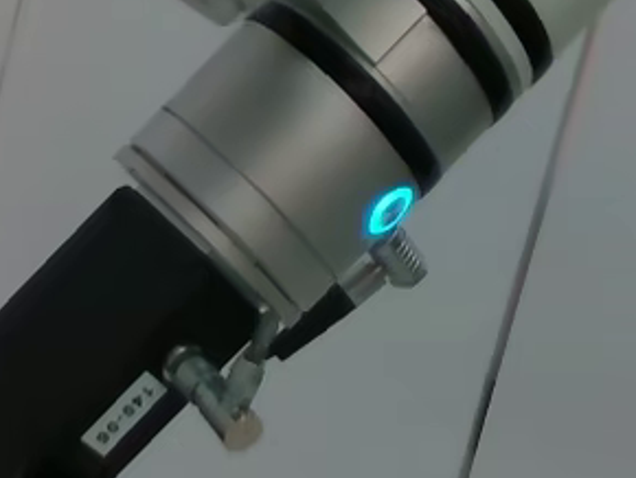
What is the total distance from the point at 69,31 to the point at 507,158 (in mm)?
312

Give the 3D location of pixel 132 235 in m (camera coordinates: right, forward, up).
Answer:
(-0.039, 0.284, 0.001)

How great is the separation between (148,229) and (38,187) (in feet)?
2.065

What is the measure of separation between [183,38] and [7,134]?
14.4 centimetres

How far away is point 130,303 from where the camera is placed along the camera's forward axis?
11.08 inches

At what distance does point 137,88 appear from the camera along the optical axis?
0.872 m

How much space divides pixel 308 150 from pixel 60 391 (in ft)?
0.241

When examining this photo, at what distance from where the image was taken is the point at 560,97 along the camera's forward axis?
30.24 inches

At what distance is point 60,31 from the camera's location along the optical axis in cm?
89.8

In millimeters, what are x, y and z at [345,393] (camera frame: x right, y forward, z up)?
(17, 797, -92)

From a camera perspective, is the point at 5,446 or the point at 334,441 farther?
the point at 334,441

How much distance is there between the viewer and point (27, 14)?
91.0 cm

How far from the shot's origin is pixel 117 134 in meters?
0.876

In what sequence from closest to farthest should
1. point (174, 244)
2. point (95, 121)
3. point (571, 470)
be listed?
1. point (174, 244)
2. point (571, 470)
3. point (95, 121)

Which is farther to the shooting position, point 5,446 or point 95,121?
point 95,121

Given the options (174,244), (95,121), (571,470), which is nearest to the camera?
(174,244)

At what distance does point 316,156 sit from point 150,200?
37 mm

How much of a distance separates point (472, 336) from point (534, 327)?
35mm

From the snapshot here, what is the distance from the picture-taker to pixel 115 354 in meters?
0.281

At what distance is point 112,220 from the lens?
0.286 m

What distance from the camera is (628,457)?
73.4 cm

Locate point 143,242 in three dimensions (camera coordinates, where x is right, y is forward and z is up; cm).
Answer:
(-3.7, 28.3, -0.1)

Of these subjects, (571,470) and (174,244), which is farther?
(571,470)
